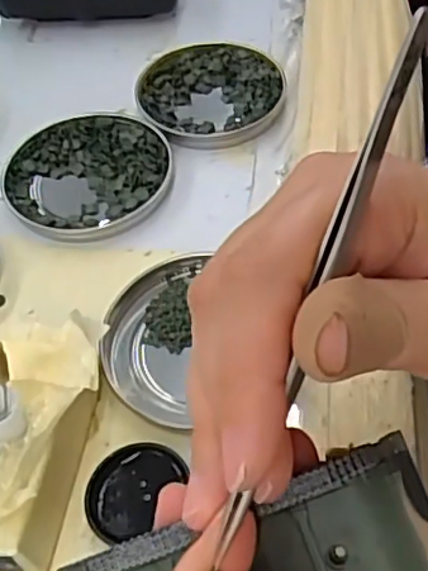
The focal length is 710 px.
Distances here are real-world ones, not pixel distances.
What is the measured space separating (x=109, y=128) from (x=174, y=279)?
0.097m

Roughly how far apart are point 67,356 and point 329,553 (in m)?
0.119

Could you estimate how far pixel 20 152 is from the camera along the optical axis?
14.22 inches

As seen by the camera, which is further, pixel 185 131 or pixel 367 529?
pixel 185 131

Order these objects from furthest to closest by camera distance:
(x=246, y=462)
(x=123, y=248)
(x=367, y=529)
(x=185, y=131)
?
(x=185, y=131) → (x=123, y=248) → (x=367, y=529) → (x=246, y=462)

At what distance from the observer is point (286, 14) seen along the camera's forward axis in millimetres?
427

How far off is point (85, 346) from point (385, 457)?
11.8 centimetres

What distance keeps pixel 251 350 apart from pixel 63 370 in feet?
0.406

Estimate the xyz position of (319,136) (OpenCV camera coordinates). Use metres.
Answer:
(0.054, -0.076, 0.352)

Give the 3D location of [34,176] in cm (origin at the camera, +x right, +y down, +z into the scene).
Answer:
(-8.7, -5.4, 35.8)

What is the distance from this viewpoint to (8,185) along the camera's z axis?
351 millimetres

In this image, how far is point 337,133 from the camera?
0.351 meters

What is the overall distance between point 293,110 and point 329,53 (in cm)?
4.9

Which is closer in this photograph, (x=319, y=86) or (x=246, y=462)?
(x=246, y=462)

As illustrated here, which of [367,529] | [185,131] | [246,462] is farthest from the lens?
[185,131]

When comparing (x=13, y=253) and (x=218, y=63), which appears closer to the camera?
(x=13, y=253)

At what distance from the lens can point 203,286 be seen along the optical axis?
0.165 metres

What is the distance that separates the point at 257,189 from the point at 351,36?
12.9 cm

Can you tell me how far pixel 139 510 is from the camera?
25.6 cm

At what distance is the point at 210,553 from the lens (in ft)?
0.549

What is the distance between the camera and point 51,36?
43.2cm

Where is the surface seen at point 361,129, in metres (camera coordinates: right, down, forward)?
(0.075, -0.080, 0.351)

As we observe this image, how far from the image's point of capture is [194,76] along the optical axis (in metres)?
0.391
